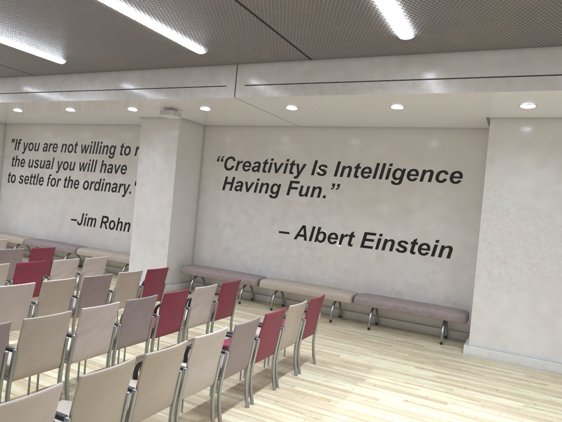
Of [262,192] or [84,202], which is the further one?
[84,202]

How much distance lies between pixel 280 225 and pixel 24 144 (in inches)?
316

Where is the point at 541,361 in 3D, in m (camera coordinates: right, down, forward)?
(3.60, 2.08, 6.73)

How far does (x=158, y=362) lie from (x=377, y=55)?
4.79m

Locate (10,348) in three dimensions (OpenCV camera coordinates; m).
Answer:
(-2.10, 1.06, 3.78)

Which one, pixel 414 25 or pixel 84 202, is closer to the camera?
pixel 414 25

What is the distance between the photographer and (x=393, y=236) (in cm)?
861

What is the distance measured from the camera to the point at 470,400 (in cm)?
534

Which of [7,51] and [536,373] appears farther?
[7,51]

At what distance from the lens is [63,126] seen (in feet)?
40.9

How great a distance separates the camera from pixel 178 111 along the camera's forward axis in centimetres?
899

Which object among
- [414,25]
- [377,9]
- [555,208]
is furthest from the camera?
[555,208]

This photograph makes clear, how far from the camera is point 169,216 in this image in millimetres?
9776

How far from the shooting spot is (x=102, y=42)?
6.87 m

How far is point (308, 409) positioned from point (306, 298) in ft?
15.1

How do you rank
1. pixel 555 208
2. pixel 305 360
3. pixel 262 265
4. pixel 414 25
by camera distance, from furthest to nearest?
pixel 262 265 → pixel 555 208 → pixel 305 360 → pixel 414 25

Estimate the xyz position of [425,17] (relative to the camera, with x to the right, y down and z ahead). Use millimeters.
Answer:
(1490, -1992, 5015)

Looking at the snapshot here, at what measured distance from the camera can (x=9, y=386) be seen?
378 cm

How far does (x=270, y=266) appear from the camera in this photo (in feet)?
31.8

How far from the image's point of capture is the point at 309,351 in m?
6.63

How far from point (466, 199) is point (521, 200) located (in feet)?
3.91

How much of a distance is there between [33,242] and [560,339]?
1132 cm

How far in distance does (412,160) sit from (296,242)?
8.76ft
